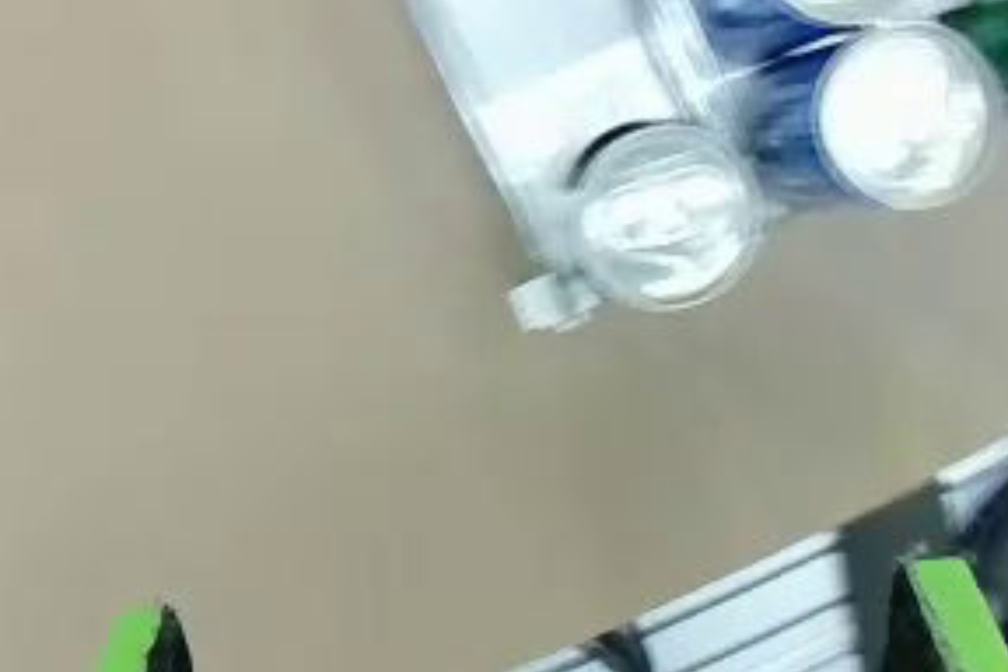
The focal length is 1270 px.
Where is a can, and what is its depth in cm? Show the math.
Pixel: (883, 113)
Opposite edges: (875, 33), (875, 204)
Size in pixels = 204 - 33 = 171 px
Actual size ≈ 4.7 cm
Depth = focal length · actual size / size in pixels = 1270 · 4.7 / 171 = 34.9 cm
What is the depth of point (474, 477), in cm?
49.2
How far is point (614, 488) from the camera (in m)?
0.490
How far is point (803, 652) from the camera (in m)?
0.642
